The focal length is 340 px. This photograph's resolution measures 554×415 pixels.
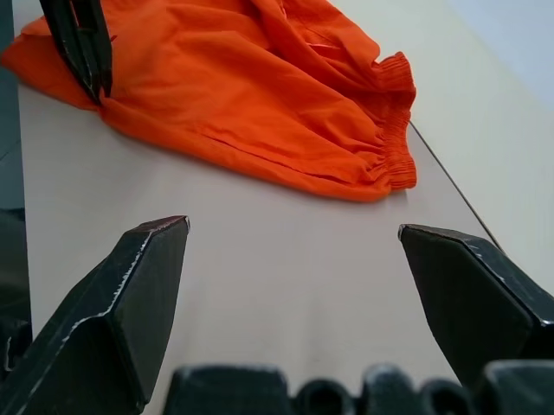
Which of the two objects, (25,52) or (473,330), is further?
(25,52)

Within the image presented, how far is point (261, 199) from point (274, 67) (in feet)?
0.374

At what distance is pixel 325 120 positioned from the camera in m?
0.284

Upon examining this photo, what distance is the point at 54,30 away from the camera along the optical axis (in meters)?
0.210

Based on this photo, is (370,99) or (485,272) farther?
(370,99)

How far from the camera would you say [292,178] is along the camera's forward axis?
25.6cm

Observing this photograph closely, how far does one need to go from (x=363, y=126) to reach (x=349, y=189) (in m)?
0.061

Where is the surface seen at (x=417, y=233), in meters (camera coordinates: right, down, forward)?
(0.039, 0.007, 0.091)

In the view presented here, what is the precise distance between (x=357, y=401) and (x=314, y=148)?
232mm

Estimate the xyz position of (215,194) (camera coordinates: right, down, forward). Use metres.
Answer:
(-0.041, -0.009, 0.246)

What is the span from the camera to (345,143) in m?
0.283

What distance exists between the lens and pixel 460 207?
1.026 ft

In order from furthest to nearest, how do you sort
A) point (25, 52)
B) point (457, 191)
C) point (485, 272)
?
point (457, 191)
point (25, 52)
point (485, 272)

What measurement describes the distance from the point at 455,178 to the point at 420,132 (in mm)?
62

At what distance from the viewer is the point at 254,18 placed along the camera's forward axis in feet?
1.046

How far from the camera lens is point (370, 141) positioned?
29.0 centimetres

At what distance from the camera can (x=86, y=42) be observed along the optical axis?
22.2 centimetres

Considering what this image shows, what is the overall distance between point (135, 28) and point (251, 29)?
0.335 ft

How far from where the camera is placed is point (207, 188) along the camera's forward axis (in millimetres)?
247

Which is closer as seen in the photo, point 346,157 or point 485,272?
point 485,272

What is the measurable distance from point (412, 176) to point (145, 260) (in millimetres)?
257

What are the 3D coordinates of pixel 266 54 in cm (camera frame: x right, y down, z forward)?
(-0.5, -12.7, 28.4)

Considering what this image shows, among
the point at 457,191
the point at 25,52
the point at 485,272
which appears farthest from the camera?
the point at 457,191
